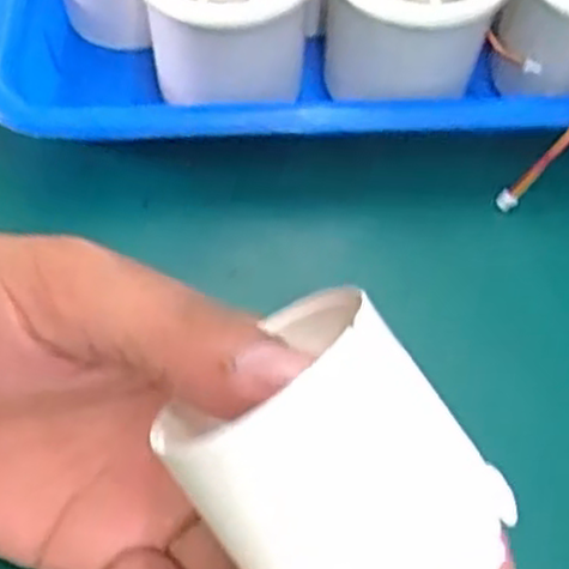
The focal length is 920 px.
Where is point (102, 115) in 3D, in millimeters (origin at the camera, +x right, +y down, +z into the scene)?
(-58, -53, 288)

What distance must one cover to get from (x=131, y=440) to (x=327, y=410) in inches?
2.94

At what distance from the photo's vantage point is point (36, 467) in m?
0.22

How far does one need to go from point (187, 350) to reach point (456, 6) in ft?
0.50

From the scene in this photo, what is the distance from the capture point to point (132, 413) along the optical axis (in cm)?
21.8

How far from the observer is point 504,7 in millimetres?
293

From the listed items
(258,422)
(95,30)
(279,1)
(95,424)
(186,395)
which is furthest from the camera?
(95,30)

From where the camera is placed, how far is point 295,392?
0.16 m

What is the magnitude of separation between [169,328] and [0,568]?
0.09 m

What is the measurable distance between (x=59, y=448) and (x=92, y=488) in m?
0.01

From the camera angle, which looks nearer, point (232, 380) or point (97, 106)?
point (232, 380)

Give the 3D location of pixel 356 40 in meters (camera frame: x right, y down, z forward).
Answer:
(0.022, -0.074, 0.280)

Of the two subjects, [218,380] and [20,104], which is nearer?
[218,380]

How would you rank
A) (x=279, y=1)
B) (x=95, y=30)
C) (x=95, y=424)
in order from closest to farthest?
(x=95, y=424)
(x=279, y=1)
(x=95, y=30)

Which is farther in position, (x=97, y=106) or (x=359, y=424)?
(x=97, y=106)

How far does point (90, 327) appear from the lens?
18.9cm

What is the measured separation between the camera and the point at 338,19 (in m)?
0.28

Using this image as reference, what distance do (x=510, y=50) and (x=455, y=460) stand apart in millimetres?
172

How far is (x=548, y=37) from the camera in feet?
0.96

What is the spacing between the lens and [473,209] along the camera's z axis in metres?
0.31

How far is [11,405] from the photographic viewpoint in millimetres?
214

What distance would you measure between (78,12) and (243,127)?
8.8 cm

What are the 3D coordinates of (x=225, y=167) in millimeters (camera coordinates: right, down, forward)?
(-21, -41, 324)
